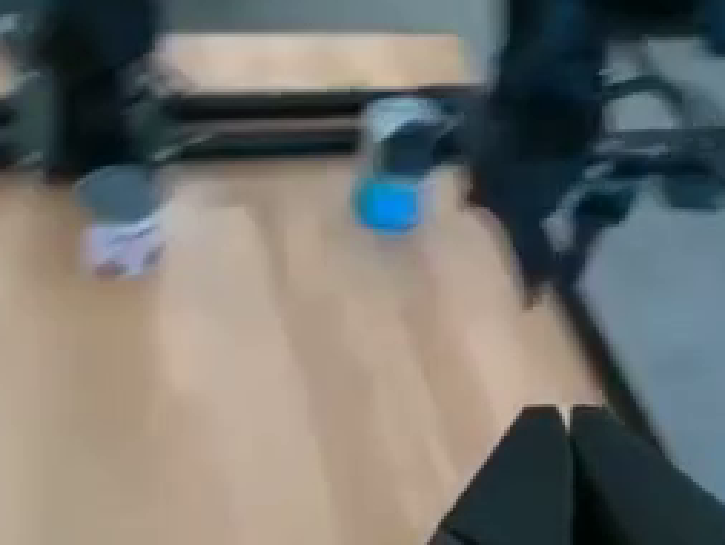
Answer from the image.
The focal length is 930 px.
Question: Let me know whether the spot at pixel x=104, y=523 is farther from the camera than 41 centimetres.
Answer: Yes

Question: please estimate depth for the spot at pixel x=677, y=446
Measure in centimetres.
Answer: 179.6 centimetres

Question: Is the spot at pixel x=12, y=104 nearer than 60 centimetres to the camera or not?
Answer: No

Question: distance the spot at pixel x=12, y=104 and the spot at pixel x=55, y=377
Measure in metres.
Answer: 0.280 metres

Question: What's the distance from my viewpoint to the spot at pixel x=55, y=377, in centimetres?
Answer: 68.5 centimetres

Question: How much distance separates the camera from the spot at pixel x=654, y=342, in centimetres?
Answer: 198.4 centimetres

